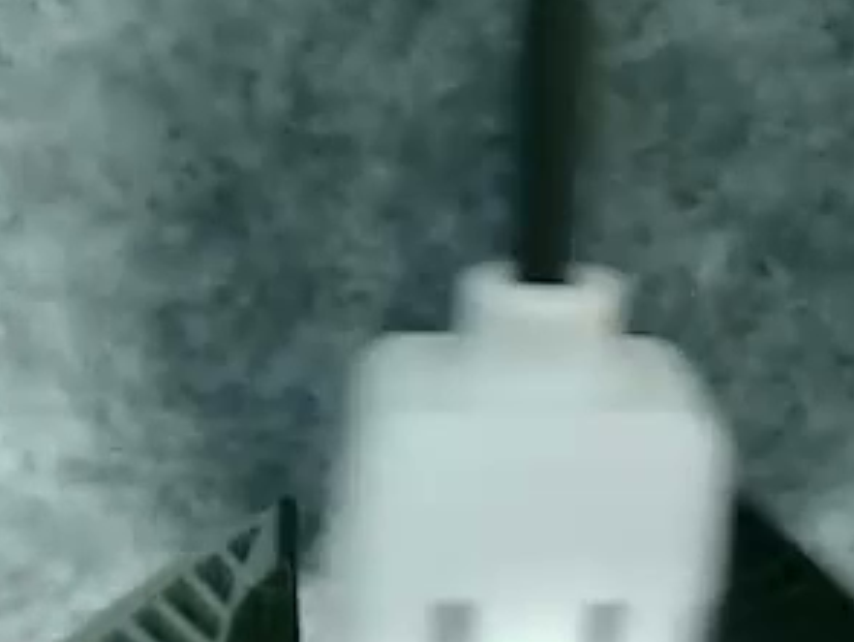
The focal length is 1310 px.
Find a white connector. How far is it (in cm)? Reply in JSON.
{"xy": [535, 472], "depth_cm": 9.8}
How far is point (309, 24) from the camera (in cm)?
10.1
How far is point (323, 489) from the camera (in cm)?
11.9
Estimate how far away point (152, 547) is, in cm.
12.0
